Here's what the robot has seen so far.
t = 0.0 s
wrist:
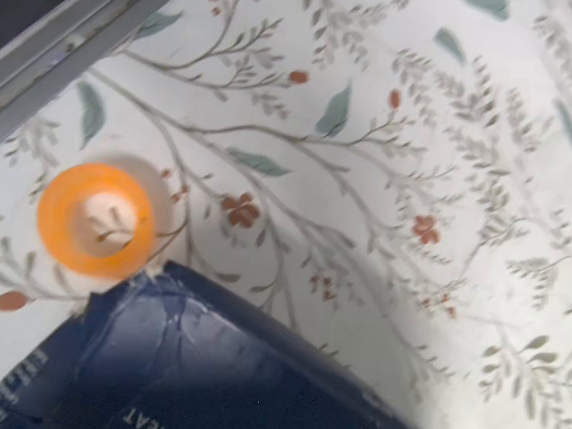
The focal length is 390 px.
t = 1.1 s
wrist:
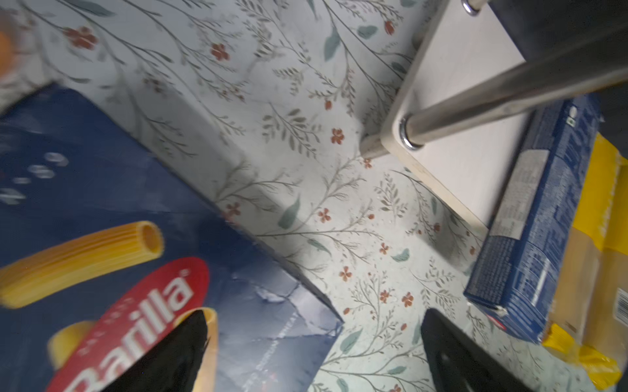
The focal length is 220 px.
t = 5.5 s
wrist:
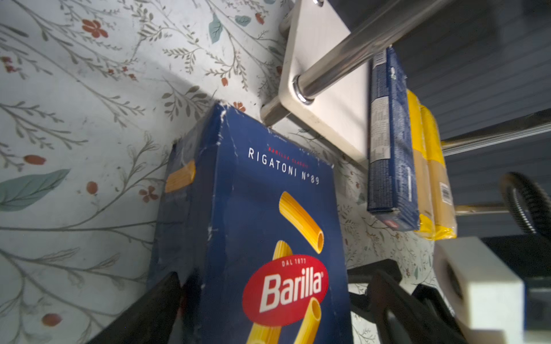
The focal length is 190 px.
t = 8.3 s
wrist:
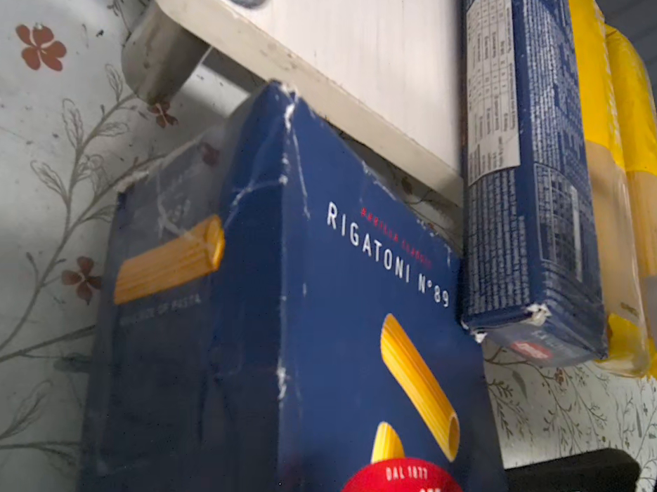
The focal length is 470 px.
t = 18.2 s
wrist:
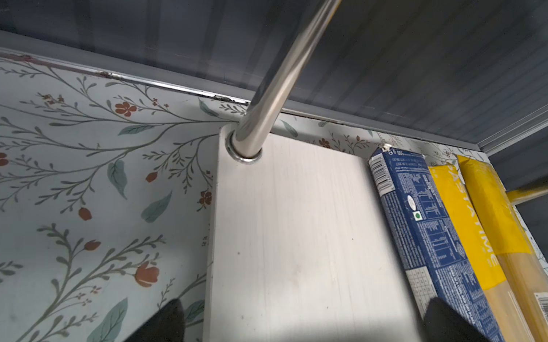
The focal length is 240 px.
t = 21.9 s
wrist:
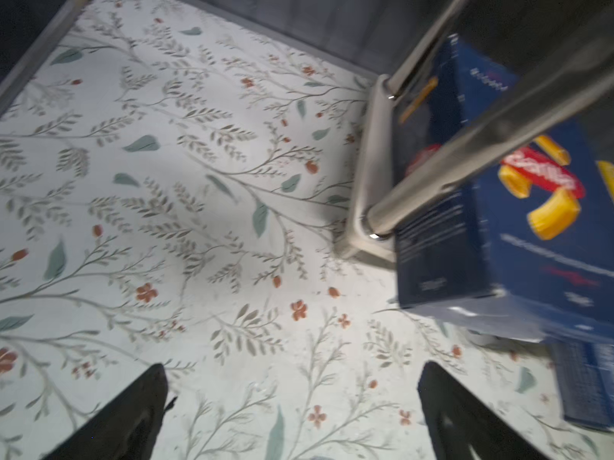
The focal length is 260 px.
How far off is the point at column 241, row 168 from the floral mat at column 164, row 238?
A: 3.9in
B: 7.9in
A
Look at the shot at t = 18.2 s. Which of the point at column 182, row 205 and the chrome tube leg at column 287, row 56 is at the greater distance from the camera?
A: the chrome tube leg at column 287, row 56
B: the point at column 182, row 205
B
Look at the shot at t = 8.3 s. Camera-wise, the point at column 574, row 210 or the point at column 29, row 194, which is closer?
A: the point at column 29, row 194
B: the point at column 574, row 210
A
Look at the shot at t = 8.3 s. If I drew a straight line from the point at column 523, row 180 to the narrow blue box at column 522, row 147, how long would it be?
0.6in
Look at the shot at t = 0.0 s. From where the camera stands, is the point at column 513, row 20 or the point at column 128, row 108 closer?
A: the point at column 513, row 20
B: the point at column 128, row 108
B
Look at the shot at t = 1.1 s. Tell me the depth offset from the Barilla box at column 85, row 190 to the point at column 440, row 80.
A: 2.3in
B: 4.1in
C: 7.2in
B
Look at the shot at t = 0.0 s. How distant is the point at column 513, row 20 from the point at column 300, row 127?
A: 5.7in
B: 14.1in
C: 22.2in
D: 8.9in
A
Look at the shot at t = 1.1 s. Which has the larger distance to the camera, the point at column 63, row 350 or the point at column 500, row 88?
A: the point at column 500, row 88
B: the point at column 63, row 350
A
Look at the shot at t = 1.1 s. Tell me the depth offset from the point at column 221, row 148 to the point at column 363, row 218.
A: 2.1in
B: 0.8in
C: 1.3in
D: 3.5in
A
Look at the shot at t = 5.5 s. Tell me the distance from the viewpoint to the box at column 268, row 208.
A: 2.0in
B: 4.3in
B
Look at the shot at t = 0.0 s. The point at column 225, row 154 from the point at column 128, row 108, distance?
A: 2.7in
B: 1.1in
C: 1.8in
C
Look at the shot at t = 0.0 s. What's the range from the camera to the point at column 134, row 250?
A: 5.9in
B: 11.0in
A
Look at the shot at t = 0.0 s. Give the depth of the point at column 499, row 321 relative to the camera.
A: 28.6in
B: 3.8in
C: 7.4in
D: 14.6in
C
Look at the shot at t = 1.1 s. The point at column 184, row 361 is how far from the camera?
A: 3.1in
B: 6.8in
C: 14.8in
A
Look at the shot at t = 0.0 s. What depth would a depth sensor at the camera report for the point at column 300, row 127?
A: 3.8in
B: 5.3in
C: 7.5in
C
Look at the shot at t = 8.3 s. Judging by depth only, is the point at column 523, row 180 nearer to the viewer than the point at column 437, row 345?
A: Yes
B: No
B
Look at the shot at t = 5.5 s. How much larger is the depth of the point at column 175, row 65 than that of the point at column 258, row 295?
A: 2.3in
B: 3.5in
B
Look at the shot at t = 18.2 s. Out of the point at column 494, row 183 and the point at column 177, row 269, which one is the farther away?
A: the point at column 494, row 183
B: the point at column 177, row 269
A
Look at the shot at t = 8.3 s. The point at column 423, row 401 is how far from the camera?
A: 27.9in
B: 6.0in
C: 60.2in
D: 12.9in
B
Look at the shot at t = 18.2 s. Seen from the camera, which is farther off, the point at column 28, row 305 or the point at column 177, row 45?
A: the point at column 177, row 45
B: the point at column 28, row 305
A
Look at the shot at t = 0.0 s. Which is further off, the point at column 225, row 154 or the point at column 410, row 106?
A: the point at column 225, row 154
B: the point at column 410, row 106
B
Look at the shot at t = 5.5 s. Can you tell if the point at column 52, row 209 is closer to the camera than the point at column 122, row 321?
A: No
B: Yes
A
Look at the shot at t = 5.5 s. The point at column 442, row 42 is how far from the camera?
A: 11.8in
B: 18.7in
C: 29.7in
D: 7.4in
B
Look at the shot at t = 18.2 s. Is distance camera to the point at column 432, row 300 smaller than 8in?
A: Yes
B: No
A
